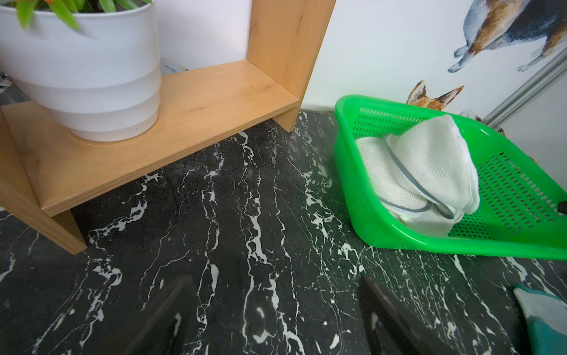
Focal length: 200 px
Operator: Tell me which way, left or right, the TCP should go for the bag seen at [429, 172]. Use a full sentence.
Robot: To reach the bag seen at [429, 172], the hand has to go right.
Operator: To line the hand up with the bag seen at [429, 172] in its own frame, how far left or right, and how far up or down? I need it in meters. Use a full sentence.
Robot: The gripper should go 0.225 m to the right and 0.042 m down.
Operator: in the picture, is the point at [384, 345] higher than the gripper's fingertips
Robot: No.
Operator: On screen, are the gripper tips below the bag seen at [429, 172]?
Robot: Yes.
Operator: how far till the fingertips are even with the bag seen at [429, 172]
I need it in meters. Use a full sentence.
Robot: The approach-axis offset between the TCP and the bag seen at [429, 172] is 0.199 m.
